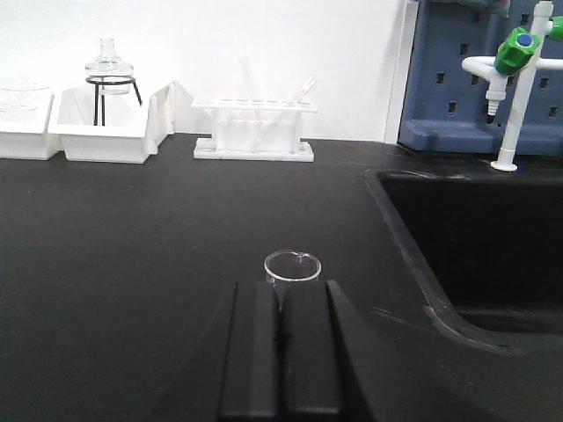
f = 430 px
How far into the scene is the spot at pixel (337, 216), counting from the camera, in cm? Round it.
Approx. 59 cm.
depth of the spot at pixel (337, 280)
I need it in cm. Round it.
Approx. 45 cm.
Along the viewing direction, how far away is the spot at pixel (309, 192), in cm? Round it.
Approx. 66 cm.
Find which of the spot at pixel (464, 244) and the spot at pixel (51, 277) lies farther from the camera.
The spot at pixel (464, 244).
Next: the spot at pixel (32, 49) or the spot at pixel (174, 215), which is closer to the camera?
The spot at pixel (174, 215).
